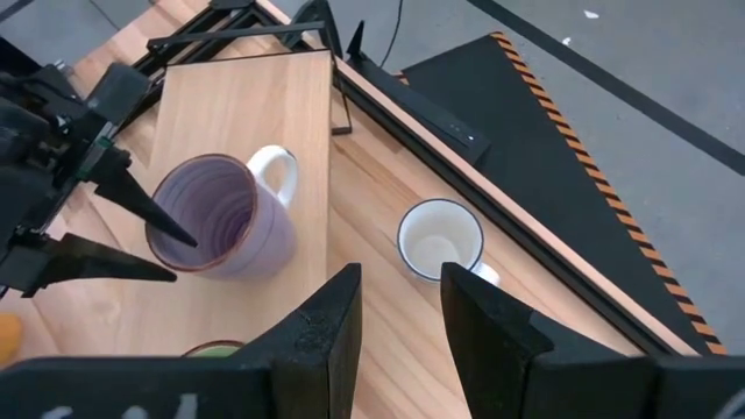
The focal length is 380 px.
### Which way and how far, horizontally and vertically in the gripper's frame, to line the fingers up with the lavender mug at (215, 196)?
12.8 centimeters to the left, then 3.5 centimeters down

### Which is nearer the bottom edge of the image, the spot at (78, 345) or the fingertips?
The spot at (78, 345)

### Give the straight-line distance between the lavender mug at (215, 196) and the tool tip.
Approximately 22.4 centimeters

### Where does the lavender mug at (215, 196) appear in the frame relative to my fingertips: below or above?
Above

